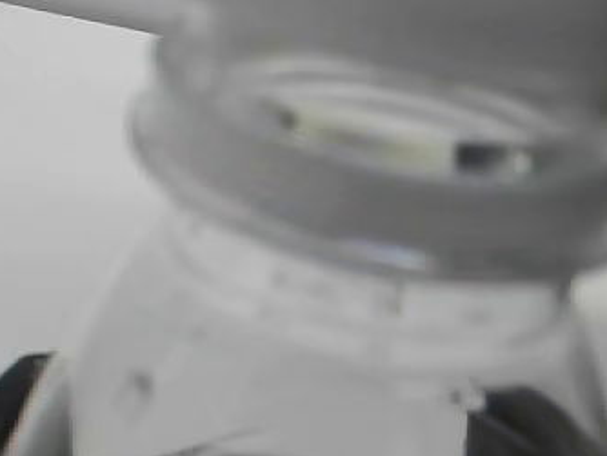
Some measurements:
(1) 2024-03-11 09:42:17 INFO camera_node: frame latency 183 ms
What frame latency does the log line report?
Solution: The log line reports a frame latency of 183 ms.
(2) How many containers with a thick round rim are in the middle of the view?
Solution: Just one.
(3) camera to the spot at pixel 131,44 distance pls
Give it in cm.
Solution: 59 cm
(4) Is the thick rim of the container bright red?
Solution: No, the thick rim is grey and see-through, not bright red.
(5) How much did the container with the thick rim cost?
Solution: The photo doesn't show what the container cost, so I can't tell.
(6) does the spot at pixel 578,331 sit closer to the lens than the bottle @ 360,380 does
Yes or no?
Solution: no
